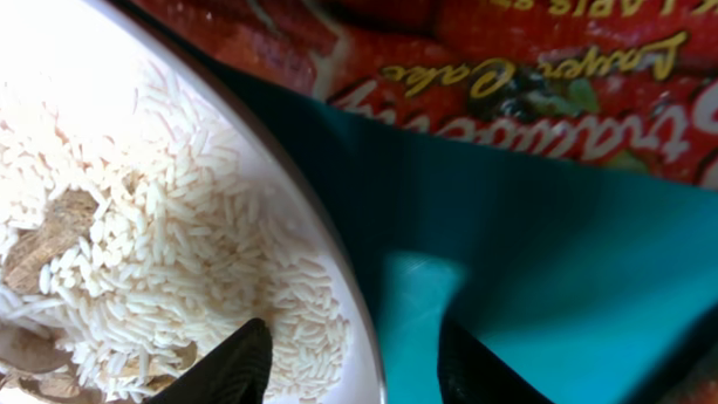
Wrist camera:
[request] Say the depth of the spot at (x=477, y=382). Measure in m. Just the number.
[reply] 0.069
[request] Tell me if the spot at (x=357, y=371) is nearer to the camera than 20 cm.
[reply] Yep
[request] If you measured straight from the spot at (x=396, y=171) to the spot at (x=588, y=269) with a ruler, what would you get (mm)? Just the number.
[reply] 47
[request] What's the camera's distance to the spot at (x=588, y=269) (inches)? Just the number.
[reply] 3.2
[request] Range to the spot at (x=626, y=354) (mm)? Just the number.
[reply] 89
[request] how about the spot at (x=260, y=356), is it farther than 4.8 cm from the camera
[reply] Yep
